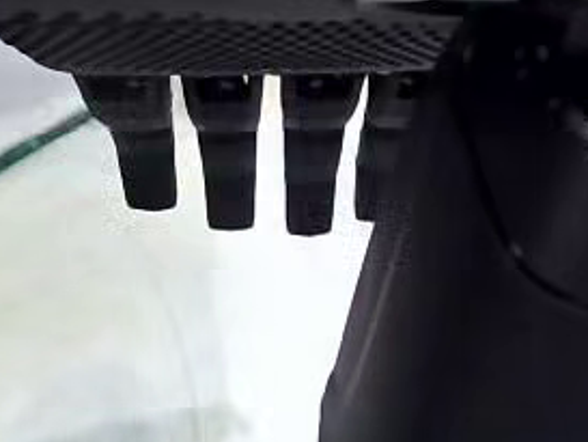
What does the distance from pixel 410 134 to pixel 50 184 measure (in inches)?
17.90

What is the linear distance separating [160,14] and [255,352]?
26.0 centimetres

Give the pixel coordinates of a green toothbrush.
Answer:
(26, 149)

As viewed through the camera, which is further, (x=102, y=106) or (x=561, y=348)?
(x=102, y=106)

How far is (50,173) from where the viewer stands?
0.489 metres

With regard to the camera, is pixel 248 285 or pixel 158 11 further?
pixel 248 285

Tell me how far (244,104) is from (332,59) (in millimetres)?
45

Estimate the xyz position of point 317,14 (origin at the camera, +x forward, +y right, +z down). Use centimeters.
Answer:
(6.6, 0.2, -2.1)

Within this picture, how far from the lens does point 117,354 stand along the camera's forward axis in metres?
0.336

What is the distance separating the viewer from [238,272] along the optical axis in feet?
1.166

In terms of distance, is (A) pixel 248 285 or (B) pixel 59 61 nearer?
(B) pixel 59 61

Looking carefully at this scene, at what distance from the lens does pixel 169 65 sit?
83 millimetres

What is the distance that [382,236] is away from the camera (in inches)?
2.72

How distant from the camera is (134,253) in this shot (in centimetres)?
39.1

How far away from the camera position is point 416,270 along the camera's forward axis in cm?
6.1

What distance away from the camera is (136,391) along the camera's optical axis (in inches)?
12.42

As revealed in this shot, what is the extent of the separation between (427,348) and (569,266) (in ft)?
0.051

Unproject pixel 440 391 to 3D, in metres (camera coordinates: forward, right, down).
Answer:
(0.062, 0.014, 0.017)
